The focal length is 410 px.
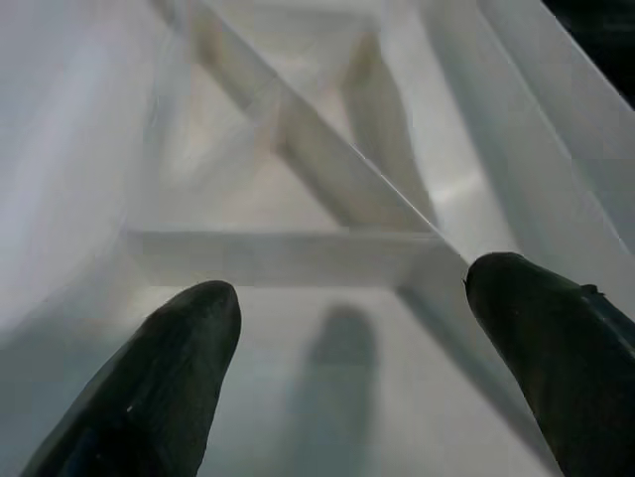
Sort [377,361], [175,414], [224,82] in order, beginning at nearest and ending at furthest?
[175,414] → [377,361] → [224,82]

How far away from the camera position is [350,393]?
0.415 ft

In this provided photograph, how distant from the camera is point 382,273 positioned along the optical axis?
0.138 metres

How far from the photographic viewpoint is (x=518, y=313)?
82 mm

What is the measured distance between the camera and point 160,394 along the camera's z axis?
6.2cm

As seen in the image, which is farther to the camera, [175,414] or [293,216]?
[293,216]

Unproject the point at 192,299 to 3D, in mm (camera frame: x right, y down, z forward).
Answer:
(-27, 13, 85)

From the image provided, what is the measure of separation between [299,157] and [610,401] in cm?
13.9

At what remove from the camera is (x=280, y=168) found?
0.559 ft

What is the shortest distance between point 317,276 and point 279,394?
0.039m

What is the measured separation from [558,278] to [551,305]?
10 mm

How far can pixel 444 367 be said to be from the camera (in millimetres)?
134

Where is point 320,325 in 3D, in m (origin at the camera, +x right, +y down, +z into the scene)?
(0.000, 0.030, 0.137)

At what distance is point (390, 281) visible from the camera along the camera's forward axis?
0.141 meters

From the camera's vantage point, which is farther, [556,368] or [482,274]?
[482,274]

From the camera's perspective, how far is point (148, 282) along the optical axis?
12.6 centimetres

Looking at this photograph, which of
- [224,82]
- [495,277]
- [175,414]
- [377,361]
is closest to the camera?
[175,414]

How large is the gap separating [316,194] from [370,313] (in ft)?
0.173

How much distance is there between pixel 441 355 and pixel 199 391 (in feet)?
0.293

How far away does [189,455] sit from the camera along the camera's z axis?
0.224 ft

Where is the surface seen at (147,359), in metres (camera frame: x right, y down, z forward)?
(-0.028, 0.020, 0.065)

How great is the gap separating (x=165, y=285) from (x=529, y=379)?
0.338 feet

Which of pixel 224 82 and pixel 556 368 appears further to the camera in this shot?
pixel 224 82
